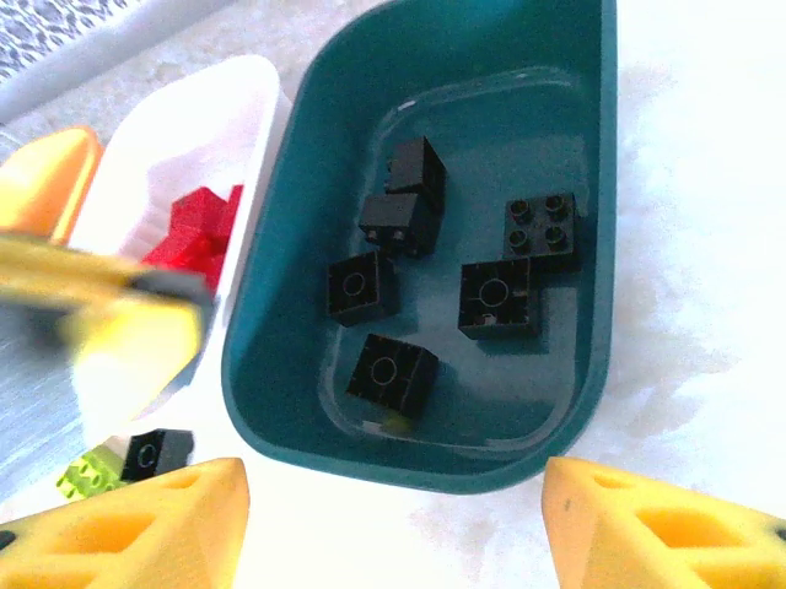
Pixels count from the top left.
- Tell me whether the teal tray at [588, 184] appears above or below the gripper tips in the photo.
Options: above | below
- above
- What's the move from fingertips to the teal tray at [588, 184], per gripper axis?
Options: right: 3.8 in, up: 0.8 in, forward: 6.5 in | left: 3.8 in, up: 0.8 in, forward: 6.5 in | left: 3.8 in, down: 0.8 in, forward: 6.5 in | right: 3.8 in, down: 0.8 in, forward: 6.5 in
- right: 3.8 in, up: 0.8 in, forward: 6.5 in
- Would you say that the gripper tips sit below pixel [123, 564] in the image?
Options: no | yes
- no
